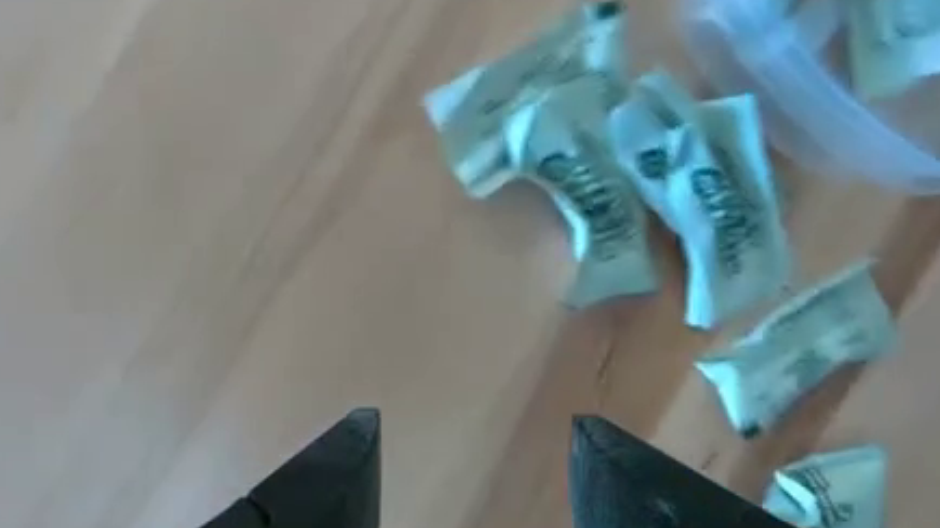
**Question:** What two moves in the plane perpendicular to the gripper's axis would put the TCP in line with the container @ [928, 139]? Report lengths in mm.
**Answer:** 138 mm right; 38 mm up.

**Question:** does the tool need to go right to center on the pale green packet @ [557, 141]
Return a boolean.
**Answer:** True

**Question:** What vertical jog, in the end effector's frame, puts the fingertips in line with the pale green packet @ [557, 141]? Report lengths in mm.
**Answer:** 39 mm up.

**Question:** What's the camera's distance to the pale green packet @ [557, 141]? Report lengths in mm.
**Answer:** Approx. 186 mm.

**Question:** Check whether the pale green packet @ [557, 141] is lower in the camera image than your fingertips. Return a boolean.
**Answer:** False.

